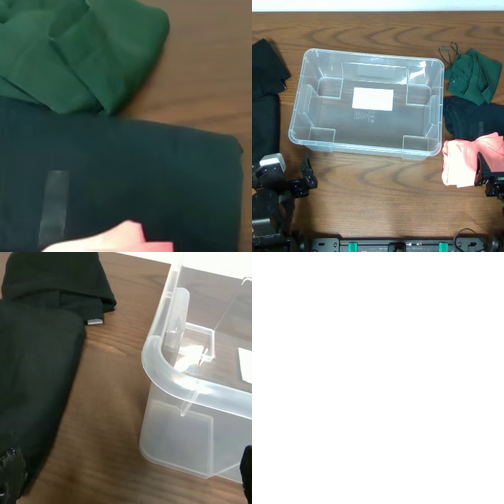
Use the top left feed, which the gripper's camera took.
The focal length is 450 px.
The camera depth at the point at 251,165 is 12.3 inches.
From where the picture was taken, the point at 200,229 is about 9.4 inches away.
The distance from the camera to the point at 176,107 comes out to 13.8 inches.
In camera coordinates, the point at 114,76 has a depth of 12.1 inches.
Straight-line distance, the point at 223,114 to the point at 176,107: 1.3 inches.
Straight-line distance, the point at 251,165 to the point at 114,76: 4.2 inches.
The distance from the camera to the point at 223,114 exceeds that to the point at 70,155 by 3.6 inches.
